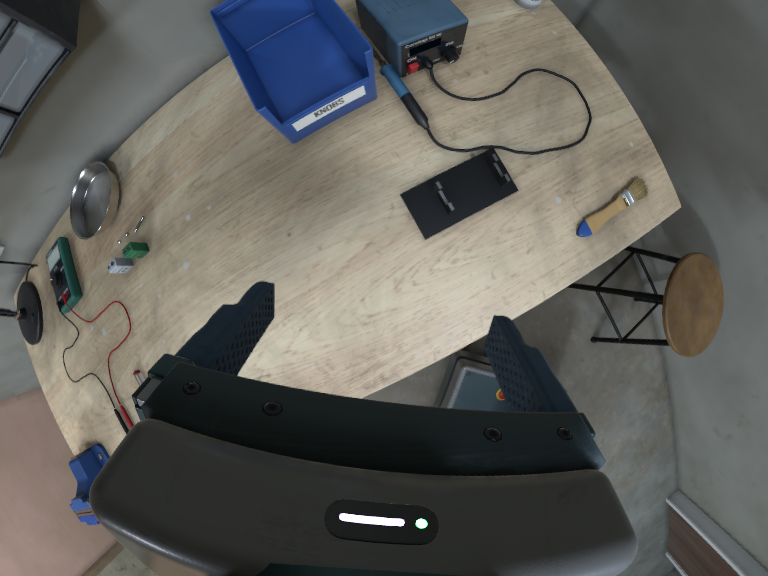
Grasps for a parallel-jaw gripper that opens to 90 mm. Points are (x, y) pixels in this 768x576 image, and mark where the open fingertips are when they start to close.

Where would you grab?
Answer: [[609, 184], [626, 223]]

